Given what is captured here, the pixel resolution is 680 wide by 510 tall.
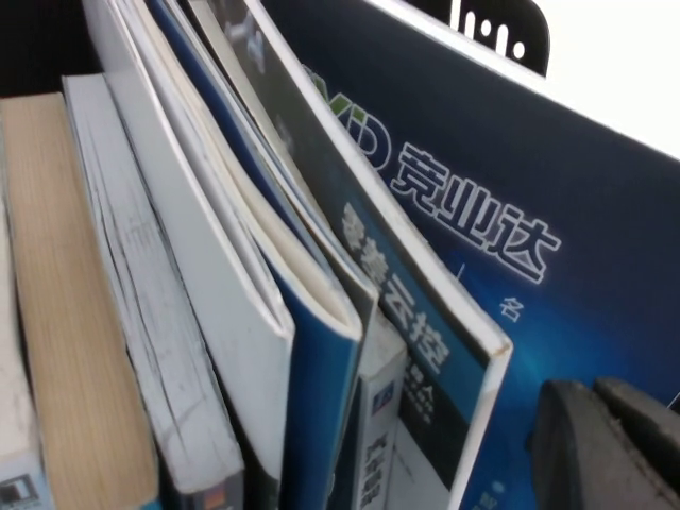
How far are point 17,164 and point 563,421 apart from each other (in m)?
0.20

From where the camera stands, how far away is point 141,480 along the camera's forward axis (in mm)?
150

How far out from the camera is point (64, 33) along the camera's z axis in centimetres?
27.6

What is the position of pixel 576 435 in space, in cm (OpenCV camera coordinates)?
(3.3, 2.5, 9.2)

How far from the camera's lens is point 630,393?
0.349ft

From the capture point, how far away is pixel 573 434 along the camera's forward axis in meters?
0.09

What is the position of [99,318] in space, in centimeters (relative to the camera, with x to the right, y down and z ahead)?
(-6.8, 1.6, 18.1)

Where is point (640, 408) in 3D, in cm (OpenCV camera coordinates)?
(4.5, 2.2, 10.0)

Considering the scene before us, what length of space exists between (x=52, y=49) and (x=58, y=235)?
115 mm

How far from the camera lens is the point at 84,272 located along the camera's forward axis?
0.19 m

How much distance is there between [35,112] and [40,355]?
12.4cm

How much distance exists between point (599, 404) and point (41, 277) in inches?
6.15

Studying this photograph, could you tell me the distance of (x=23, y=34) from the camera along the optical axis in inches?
10.51

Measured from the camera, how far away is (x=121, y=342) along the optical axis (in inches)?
6.92

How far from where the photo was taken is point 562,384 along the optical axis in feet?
0.36

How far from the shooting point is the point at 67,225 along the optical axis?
0.21 metres
